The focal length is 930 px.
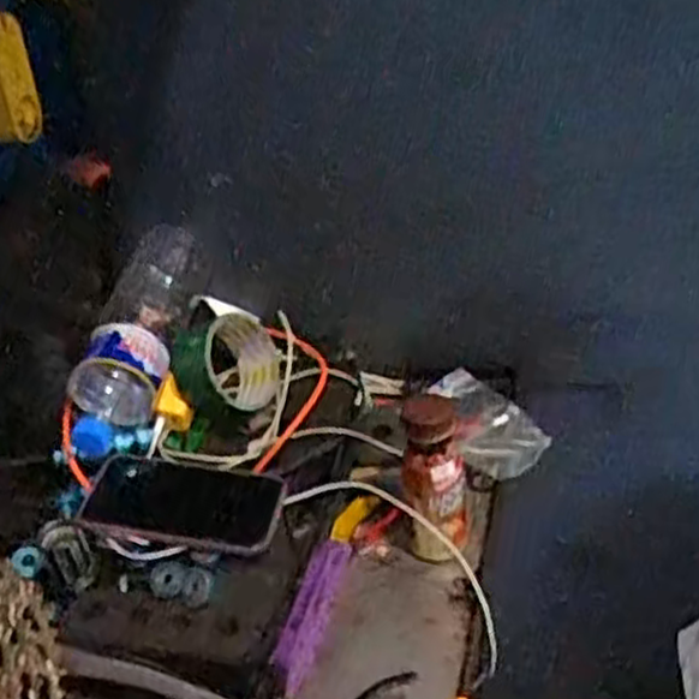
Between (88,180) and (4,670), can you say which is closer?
(4,670)

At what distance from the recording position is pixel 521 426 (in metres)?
0.870

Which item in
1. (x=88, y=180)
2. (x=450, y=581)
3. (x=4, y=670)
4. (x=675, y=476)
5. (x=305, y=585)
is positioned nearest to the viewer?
(x=4, y=670)

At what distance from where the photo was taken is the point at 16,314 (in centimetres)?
78.1

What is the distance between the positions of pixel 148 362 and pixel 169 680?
0.266 m

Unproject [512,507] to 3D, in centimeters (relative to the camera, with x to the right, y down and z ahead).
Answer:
(16.1, 15.6, 93.1)

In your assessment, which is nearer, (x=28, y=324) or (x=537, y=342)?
(x=28, y=324)

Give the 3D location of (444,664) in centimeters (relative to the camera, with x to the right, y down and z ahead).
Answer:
(7.1, 23.4, 69.8)

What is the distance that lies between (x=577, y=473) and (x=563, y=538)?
0.107 meters

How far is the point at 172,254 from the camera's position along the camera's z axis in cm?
91.8

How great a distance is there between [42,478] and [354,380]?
288 mm

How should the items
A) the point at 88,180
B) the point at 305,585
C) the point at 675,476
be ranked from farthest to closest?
the point at 675,476, the point at 88,180, the point at 305,585

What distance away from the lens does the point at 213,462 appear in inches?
30.71

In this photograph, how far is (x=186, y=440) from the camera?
0.828 meters

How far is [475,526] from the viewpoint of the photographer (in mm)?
833

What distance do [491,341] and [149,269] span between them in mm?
352

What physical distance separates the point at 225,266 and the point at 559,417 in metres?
0.349

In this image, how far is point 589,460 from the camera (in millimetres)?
882

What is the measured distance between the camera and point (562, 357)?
94.5 cm

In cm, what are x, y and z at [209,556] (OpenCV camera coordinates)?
(-10.3, 15.3, 68.8)

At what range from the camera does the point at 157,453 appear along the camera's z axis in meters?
0.792

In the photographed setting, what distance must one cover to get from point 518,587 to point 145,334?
1.646ft

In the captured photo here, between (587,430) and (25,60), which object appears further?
(587,430)
